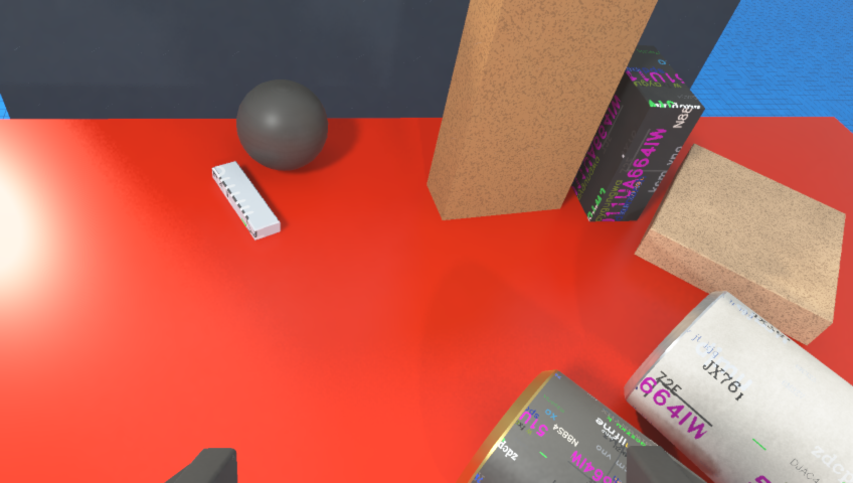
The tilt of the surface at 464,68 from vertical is 0°.
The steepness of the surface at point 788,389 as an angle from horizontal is 19°.
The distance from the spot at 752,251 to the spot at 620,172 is 9.9 centimetres.
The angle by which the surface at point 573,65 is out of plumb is 0°.
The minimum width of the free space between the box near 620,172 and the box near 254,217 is 20.7 centimetres.
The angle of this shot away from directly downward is 44°.
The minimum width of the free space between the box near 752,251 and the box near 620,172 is 0.9 centimetres.
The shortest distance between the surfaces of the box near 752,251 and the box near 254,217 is 23.0 centimetres.
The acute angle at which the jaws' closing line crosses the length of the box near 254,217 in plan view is 54°.
